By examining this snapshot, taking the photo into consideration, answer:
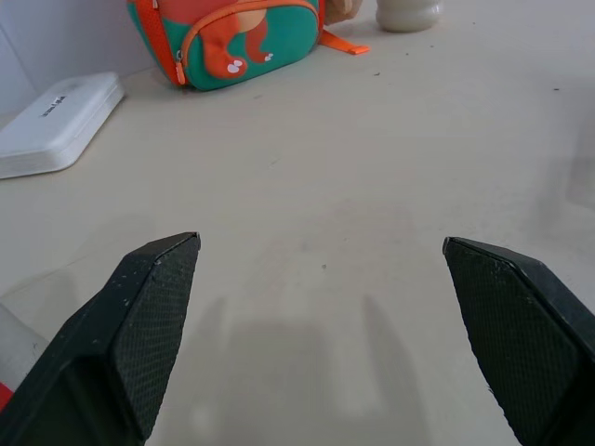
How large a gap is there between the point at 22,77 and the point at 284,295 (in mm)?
549

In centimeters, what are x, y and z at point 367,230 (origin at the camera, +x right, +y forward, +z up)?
(4.2, 21.9, -0.4)

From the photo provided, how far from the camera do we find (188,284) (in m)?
0.09

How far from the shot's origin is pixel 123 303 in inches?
2.55

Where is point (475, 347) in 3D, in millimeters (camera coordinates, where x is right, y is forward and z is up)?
(42, 85, -29)

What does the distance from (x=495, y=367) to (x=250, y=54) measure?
0.44 m

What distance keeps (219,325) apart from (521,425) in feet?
0.46

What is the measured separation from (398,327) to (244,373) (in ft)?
0.24

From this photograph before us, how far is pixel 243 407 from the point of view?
14.9cm

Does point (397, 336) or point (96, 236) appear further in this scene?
point (96, 236)

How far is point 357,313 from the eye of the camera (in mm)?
177

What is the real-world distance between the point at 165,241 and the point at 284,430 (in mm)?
94

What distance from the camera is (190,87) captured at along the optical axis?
46.5 centimetres

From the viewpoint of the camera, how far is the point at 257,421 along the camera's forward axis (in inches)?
5.64

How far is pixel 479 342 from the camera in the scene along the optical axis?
0.08m

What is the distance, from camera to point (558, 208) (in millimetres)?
210

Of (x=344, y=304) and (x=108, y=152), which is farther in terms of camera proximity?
(x=108, y=152)

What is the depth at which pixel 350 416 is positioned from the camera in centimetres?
14.0

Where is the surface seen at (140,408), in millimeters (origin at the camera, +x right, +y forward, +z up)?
(-28, 65, -33)

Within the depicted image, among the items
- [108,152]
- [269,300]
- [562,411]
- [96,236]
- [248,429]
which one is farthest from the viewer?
[108,152]

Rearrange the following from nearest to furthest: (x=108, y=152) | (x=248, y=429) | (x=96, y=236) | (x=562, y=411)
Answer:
(x=562, y=411) < (x=248, y=429) < (x=96, y=236) < (x=108, y=152)

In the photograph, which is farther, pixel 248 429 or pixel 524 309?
pixel 248 429

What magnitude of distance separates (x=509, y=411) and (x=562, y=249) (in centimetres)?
15.0
